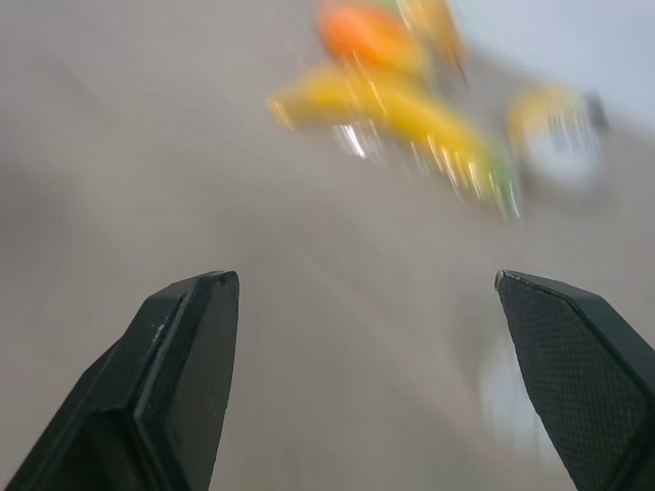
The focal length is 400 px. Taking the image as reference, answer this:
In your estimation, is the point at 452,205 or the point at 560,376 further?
the point at 452,205

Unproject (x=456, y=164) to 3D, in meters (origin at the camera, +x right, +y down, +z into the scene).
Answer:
(0.092, -0.060, 0.283)

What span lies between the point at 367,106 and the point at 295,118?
5.8 centimetres

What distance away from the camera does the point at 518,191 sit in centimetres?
29.1

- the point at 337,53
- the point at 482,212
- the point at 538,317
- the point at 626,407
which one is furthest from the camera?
the point at 337,53

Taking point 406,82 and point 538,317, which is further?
point 406,82

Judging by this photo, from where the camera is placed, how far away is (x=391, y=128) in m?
0.311

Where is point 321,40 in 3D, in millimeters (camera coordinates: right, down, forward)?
(-5, -199, 381)

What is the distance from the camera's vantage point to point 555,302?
0.253 feet

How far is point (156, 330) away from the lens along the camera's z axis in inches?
2.56

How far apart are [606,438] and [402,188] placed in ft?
0.724

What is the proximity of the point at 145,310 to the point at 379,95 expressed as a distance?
0.285m

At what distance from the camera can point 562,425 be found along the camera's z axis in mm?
73

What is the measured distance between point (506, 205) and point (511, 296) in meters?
0.203

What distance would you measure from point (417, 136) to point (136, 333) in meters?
0.274

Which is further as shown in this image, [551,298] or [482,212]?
[482,212]

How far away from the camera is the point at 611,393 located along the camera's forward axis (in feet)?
0.204

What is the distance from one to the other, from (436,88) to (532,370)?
0.369 m

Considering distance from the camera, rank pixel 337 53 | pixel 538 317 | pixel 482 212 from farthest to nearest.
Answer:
pixel 337 53 → pixel 482 212 → pixel 538 317

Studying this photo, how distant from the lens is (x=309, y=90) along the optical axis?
31.7cm

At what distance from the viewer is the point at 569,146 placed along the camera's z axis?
28.3cm

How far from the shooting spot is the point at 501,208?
275 mm

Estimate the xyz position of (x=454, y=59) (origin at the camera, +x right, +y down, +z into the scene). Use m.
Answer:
(0.146, -0.216, 0.454)
